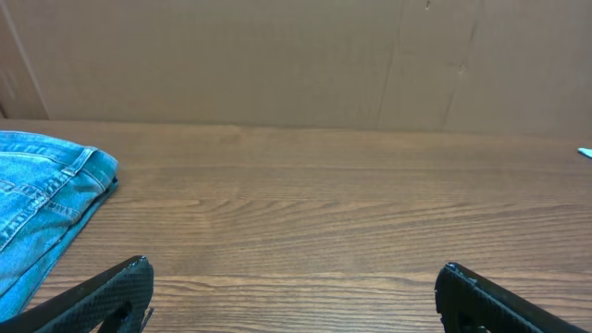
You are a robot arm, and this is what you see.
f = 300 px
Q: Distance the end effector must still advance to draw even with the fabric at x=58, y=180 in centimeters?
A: ~20.5 cm
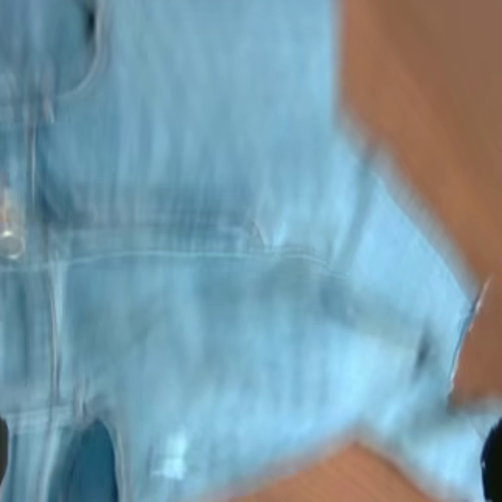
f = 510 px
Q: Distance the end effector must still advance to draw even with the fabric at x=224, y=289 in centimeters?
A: ~25.4 cm
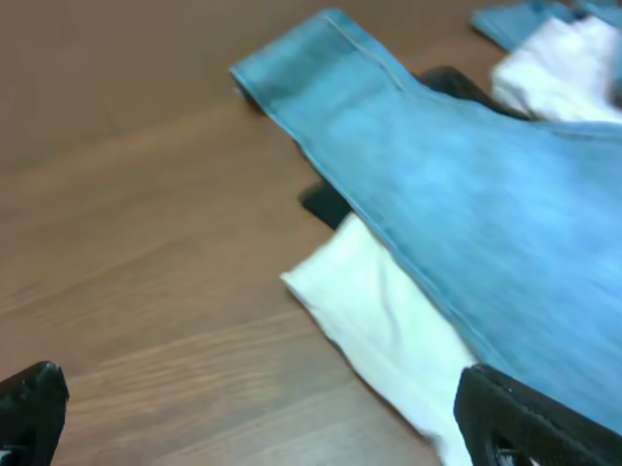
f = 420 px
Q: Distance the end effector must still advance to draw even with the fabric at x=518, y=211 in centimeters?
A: ~23.2 cm
